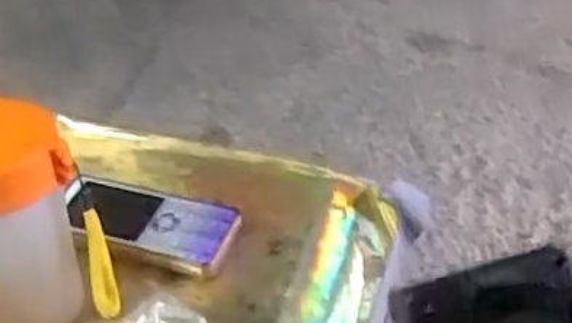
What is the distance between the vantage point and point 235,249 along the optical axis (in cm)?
55.6

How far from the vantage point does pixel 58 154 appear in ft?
1.451

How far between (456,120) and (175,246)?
1114mm

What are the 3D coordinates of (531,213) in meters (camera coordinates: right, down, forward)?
(0.383, 0.079, 1.384)

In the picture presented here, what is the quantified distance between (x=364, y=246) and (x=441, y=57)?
1198mm

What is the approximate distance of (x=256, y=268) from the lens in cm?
54.8

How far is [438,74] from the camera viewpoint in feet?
5.532

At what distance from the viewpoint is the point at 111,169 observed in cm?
63.3

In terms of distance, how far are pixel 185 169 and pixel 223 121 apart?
102.2 cm

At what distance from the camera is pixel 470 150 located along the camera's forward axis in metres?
1.502

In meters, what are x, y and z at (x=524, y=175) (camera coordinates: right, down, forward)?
(0.392, 0.021, 1.452)

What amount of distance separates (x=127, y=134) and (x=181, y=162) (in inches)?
1.84

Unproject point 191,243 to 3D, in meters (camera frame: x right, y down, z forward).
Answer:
(-0.060, 0.051, 0.546)

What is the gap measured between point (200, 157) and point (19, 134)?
0.198m

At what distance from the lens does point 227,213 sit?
564 millimetres

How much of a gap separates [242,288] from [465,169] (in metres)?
0.989

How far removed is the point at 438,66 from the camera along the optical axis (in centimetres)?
170.4

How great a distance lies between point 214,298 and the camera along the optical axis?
20.86 inches
